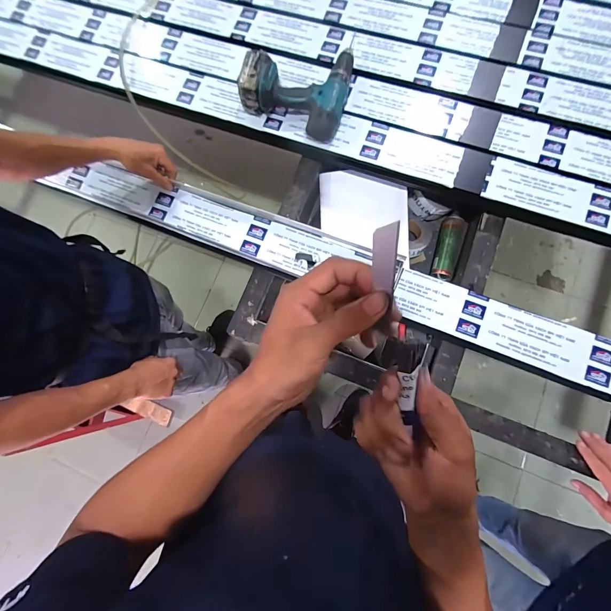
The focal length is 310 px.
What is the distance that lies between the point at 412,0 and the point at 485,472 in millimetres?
1701

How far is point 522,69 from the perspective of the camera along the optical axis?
697 millimetres

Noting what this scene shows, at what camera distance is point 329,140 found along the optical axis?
71.1 centimetres

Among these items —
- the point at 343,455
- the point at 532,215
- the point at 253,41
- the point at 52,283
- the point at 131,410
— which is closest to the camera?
the point at 343,455

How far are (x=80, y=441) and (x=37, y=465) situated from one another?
0.191 m

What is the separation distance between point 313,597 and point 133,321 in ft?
1.960

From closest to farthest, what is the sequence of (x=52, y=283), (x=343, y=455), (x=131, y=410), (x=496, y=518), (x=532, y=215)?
(x=343, y=455), (x=52, y=283), (x=532, y=215), (x=496, y=518), (x=131, y=410)

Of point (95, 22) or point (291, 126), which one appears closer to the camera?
point (291, 126)

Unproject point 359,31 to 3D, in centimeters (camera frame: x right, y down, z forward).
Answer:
(13.0, -66.1, 75.6)

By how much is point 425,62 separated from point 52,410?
3.372ft

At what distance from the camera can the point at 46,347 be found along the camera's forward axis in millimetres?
512

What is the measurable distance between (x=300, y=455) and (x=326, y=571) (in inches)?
6.19

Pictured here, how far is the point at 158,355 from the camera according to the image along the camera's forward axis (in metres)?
0.728

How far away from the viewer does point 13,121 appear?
150.5 centimetres

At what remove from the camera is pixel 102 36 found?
32.39 inches

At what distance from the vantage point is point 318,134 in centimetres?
70.1

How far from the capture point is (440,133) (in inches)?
27.85

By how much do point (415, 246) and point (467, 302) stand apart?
0.200 m

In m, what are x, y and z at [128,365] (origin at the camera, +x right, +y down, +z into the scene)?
(-0.376, 0.126, 0.665)

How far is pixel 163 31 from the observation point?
31.80 inches

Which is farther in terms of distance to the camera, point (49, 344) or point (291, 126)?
point (291, 126)

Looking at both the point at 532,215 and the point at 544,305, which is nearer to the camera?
the point at 532,215

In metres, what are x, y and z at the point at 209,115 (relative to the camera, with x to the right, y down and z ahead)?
(-0.237, -0.469, 0.772)
